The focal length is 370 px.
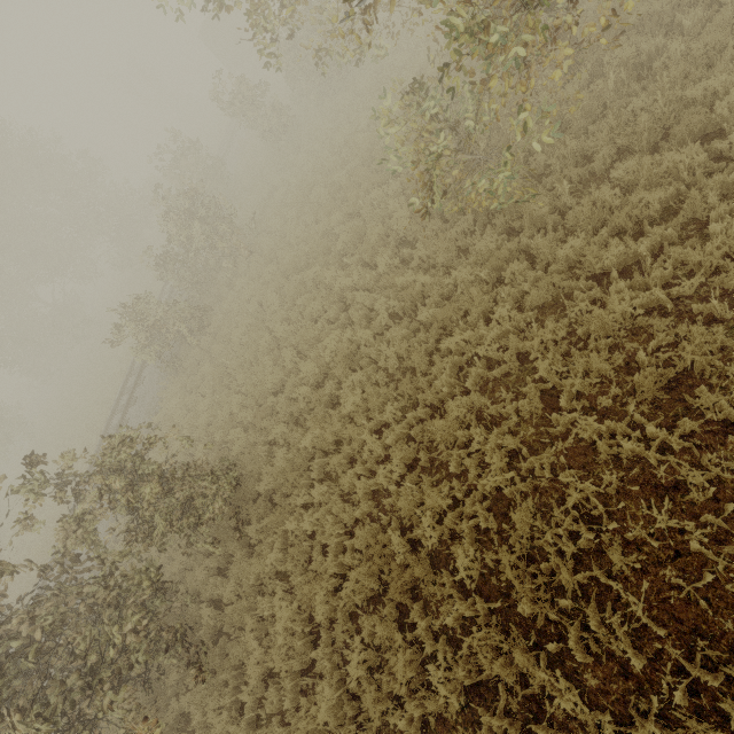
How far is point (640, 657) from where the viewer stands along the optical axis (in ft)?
13.2

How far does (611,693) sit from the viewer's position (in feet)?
13.5

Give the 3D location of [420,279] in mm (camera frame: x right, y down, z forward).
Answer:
(1177, -1937, 8102)

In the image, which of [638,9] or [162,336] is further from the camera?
[162,336]

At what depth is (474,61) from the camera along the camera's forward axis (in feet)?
35.6

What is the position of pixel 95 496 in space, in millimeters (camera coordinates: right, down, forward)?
(-4752, 2260, 6430)

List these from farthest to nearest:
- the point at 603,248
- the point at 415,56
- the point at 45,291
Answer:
the point at 45,291 > the point at 415,56 > the point at 603,248

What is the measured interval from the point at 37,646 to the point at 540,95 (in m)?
14.0

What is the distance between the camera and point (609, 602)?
4250mm

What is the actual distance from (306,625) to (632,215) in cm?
901

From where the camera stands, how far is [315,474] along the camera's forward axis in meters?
8.16

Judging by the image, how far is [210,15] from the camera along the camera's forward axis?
31.2 m

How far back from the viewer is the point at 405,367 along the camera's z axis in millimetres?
8109

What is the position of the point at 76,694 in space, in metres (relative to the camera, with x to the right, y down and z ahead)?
(-4.42, 4.98, 5.58)

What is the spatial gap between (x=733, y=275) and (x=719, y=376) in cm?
138

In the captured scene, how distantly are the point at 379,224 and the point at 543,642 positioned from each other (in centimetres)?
942

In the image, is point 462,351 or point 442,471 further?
point 462,351

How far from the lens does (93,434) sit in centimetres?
1942

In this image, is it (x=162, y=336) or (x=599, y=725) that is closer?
(x=599, y=725)

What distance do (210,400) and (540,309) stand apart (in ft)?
35.6

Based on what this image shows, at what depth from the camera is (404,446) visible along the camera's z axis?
6.65 meters

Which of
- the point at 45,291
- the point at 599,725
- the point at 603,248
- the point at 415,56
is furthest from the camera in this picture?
the point at 45,291
